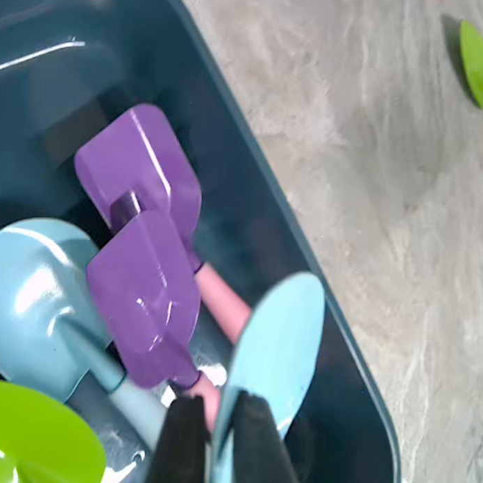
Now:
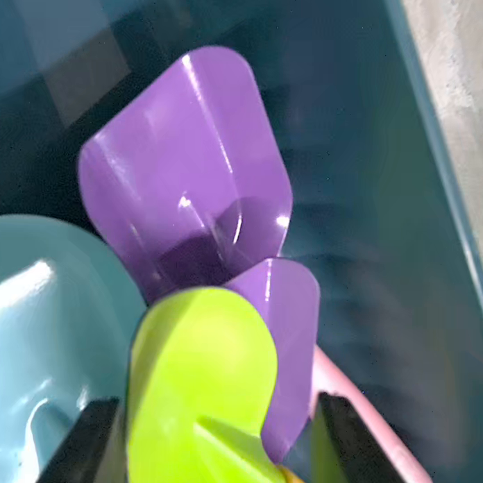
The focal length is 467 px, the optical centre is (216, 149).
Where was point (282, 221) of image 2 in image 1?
[195, 199]
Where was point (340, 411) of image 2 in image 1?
on the gripper
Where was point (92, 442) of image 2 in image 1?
on the gripper
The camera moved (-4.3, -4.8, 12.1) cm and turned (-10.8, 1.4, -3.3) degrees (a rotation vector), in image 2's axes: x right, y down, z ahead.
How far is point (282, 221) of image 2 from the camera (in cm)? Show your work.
Match in image 1: (195, 199)
Lens distortion: small
Without the rotation = (195, 199) rotated by (10.8, -1.4, 3.3) degrees = (183, 109)
Disparity in y = 109 - 221 = -112 px
Pixels from centre = 109 - 149 = -40 px
Depth = (focal length * move down - pixels from centre * move ahead) / disparity = (467 * (-4.8) - (-40) * 12.1) / (-112) = (-2241.6 - (-484)) / (-112) = -1757.6 / (-112) = 15.7 cm
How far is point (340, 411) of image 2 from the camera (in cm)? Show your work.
Match in image 1: it moves with the camera, so can't triangulate
Estimated depth ≈ 8.6 cm
